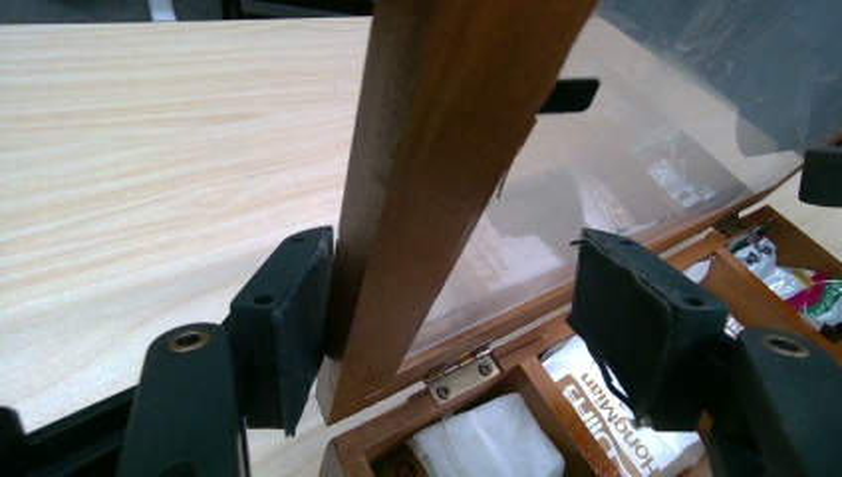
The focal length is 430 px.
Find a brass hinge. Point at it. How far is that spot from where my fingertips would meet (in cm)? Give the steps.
Where the fingertips would meet: pixel (457, 267), depth: about 11.4 cm
Brass hinge: pixel (471, 368), depth: about 13.3 cm
Ahead = object depth - fingertip depth = 13.3 - 11.4 = 1.9 cm
Right of the fingertips: about 0.6 cm
Down from the fingertips: about 3.3 cm
Distance = sqrt(ahead^2 + right^2 + down^2) = sqrt(1.9^2 + 0.6^2 + 3.3^2) = 3.9 cm
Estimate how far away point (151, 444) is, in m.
0.05
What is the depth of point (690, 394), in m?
0.07
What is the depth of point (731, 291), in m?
0.20
